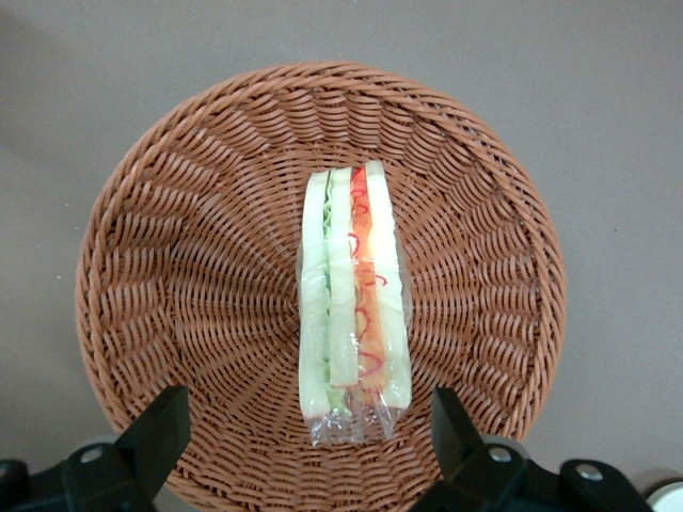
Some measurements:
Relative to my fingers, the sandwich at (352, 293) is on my right.
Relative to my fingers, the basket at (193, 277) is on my left.
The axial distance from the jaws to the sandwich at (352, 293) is 4 cm.
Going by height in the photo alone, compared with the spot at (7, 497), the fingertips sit higher.
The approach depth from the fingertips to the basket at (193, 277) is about 13 cm.
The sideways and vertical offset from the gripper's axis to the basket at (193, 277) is 9 cm to the left and 2 cm up.
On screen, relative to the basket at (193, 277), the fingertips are lower.
